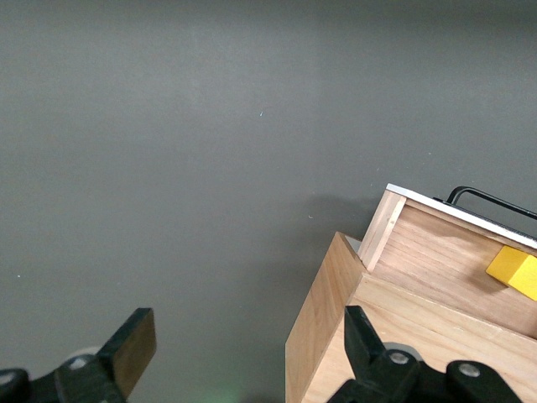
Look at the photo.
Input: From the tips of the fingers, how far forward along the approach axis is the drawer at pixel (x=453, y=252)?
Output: about 302 mm
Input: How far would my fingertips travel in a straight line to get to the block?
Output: about 420 mm
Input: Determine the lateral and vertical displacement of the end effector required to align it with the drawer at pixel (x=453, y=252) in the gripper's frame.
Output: 274 mm to the right, 33 mm down
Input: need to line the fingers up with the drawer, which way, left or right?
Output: right
